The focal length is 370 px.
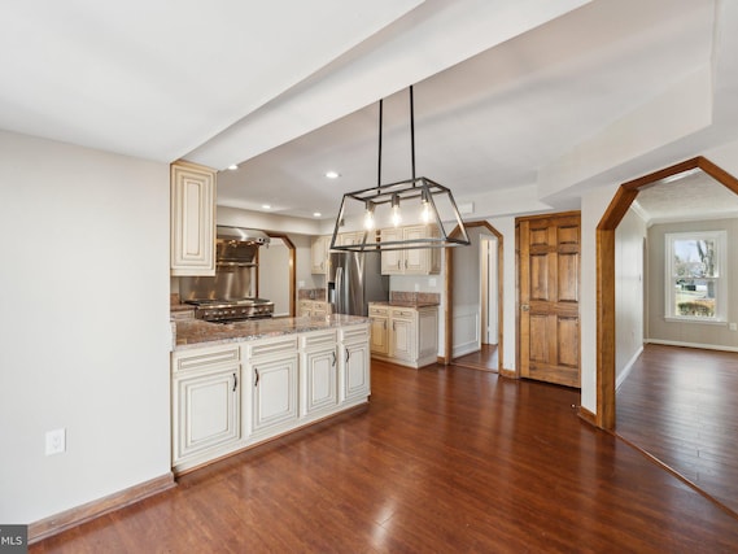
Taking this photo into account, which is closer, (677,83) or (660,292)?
(677,83)

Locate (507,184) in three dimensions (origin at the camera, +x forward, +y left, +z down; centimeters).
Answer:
(435, -161, -107)

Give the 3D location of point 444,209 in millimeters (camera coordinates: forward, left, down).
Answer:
(5057, -1017, -921)

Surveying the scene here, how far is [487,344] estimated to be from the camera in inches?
279

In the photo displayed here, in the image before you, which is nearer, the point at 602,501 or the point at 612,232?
the point at 602,501

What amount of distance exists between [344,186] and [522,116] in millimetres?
2276

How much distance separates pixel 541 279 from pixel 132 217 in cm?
447

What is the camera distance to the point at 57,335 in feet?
6.41

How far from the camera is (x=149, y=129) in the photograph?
6.04ft

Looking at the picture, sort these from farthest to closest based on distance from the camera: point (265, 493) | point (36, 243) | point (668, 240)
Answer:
point (668, 240), point (265, 493), point (36, 243)

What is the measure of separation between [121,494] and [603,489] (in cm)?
300

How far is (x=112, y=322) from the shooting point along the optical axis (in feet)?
7.01

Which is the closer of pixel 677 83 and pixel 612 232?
pixel 677 83

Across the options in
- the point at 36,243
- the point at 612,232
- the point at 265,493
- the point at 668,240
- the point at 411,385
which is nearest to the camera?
the point at 36,243

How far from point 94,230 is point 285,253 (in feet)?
17.0

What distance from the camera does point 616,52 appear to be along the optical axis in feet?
6.14

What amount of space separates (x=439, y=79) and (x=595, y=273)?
2341 mm

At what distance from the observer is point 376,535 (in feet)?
6.30

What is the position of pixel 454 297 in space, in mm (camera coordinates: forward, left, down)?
(5889, -1348, 332)

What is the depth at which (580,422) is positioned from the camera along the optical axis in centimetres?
349

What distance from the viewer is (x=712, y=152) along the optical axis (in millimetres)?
2218

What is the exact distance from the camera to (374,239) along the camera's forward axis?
19.6 ft

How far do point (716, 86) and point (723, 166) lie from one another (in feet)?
2.82
